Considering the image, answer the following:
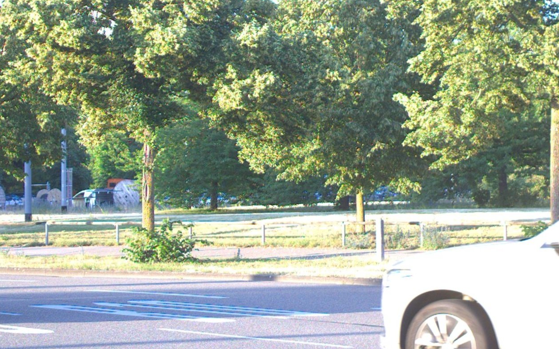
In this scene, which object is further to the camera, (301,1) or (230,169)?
(230,169)

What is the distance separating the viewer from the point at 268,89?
105 feet

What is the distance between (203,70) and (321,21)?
5188 millimetres

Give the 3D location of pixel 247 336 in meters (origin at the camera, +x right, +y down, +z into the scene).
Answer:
(-0.35, 1.76, 16.70)

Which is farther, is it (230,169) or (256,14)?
(230,169)

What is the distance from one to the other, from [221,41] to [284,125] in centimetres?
242

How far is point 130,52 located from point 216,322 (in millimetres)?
14830

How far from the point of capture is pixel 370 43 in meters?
38.3

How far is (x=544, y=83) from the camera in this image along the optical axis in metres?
27.1

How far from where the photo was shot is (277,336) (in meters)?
16.8

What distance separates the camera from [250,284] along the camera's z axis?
1054 inches

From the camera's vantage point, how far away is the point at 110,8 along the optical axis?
32247 mm

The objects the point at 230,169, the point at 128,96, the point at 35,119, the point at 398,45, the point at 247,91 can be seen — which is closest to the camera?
the point at 247,91

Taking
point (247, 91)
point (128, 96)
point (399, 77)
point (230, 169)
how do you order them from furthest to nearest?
point (230, 169), point (399, 77), point (128, 96), point (247, 91)

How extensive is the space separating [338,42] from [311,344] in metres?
18.2

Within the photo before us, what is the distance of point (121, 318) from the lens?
62.5ft

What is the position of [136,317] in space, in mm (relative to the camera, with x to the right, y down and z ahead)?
(-1804, 1788, 19198)

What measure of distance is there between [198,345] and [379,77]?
23.7 meters

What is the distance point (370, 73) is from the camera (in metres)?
40.7

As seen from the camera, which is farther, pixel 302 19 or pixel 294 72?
pixel 302 19

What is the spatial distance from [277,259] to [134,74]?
522 cm

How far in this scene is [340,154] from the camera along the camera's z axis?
127 feet

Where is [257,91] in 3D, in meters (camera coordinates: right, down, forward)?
(-0.47, -1.72, 31.93)
